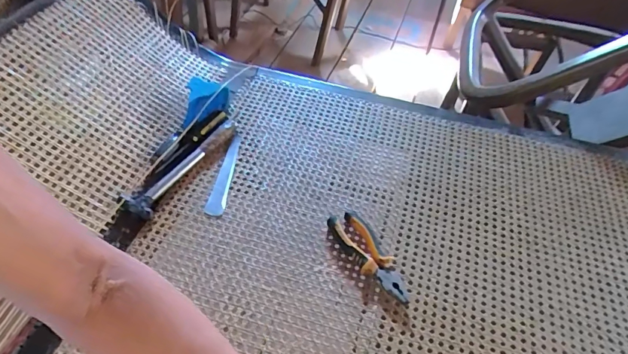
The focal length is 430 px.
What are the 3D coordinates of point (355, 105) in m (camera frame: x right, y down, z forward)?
(0.083, -0.142, 0.856)

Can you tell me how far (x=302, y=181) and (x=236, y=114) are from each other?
20.8 cm

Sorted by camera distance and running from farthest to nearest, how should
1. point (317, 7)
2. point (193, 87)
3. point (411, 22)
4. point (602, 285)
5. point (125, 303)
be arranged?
point (411, 22)
point (317, 7)
point (193, 87)
point (602, 285)
point (125, 303)

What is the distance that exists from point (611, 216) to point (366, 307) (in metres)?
0.46

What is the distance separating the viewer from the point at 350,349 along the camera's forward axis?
20.86 inches

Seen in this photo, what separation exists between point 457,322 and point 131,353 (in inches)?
15.94

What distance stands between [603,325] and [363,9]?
92.84 inches

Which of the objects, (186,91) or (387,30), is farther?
(387,30)

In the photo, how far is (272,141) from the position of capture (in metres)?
0.79

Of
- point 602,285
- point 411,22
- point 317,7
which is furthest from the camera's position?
point 411,22

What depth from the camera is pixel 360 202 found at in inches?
27.41

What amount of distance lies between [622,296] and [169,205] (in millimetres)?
673

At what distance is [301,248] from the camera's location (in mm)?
626

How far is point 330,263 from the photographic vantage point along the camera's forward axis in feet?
1.99

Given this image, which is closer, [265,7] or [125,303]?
[125,303]

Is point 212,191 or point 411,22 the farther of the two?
point 411,22

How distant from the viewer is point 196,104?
0.78 m

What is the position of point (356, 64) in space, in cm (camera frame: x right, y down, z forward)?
(24.2, -64.1, 244.2)

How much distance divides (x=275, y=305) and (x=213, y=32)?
86.40 inches

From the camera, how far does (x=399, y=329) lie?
21.60 inches

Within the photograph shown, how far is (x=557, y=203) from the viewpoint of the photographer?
72.1 cm

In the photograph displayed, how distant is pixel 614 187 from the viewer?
0.75 metres

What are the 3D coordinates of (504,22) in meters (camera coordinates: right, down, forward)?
(0.641, -0.517, 1.439)
